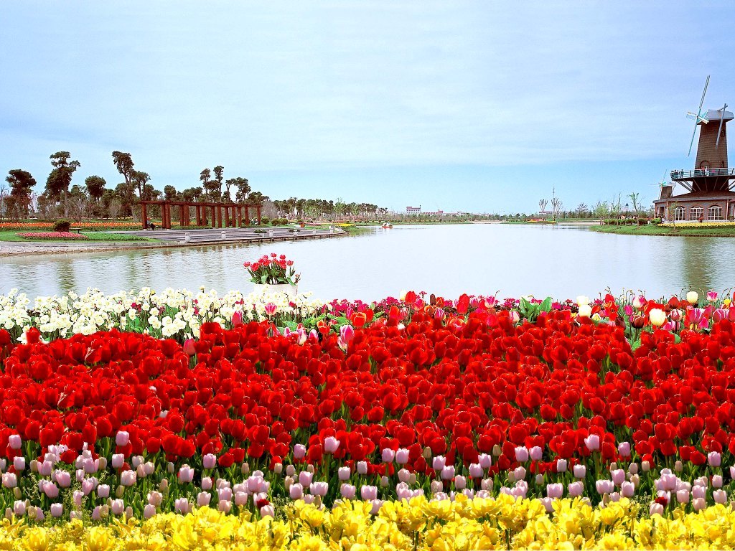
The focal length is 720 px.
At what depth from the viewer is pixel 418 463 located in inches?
116

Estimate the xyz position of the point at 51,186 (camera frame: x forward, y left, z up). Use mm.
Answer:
(64868, 28189, 7964)

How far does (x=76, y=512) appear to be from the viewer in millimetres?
2718

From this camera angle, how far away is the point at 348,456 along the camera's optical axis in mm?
3091

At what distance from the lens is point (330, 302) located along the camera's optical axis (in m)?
7.66

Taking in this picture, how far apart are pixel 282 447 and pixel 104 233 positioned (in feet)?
126

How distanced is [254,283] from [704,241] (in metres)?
28.4

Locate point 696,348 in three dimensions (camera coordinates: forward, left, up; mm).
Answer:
(4559, -2091, -463)

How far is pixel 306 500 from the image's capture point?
9.27 feet

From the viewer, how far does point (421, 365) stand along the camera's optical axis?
180 inches

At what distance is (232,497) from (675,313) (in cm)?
419

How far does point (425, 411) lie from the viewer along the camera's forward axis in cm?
333

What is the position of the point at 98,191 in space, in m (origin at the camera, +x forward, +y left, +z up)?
(73.60, 27.22, 8.54)

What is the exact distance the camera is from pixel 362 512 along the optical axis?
2.50 metres

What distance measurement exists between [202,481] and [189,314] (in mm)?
3146

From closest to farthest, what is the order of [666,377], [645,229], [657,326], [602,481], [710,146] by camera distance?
[602,481] < [666,377] < [657,326] < [645,229] < [710,146]

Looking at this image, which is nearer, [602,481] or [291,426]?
[602,481]

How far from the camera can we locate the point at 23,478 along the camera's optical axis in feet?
10.2

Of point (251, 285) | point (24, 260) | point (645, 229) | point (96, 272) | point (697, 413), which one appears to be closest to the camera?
point (697, 413)

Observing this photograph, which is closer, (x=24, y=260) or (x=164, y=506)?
(x=164, y=506)

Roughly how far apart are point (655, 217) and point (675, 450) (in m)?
71.8

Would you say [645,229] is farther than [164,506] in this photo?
Yes

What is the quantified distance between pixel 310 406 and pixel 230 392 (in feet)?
2.05
